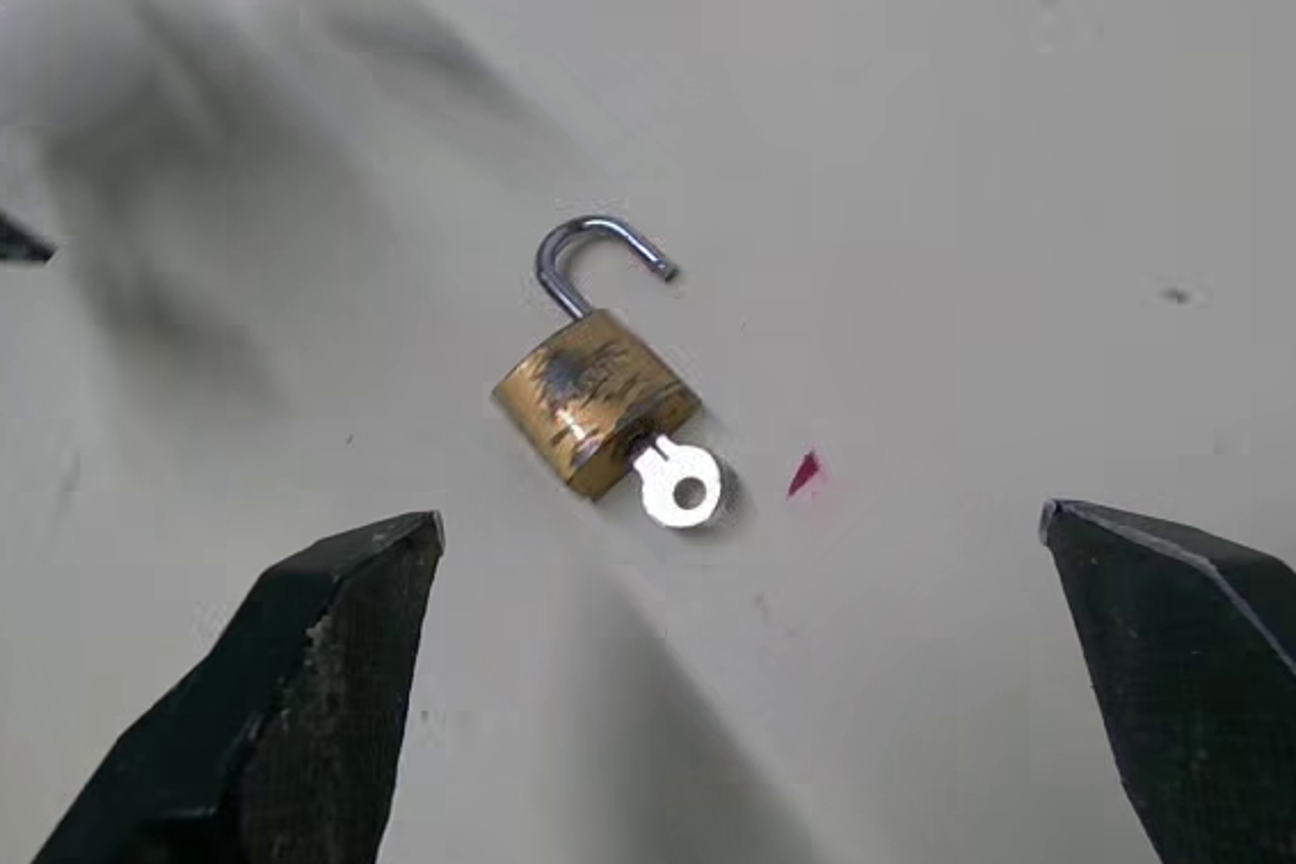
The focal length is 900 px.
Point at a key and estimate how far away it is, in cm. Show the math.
Pixel: (680, 485)
Opposite edges: (637, 472), (724, 501)
Size in the image = sqrt((724 - 637)^2 + (501 - 472)^2) = 92 px
Real size: about 1.5 cm
Distance from the camera = focal length * real size / size in the image = 900 * 1.5 / 92 = 14.7 cm
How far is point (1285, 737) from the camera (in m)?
0.062
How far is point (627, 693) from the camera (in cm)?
13.0
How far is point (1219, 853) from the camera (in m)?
0.071
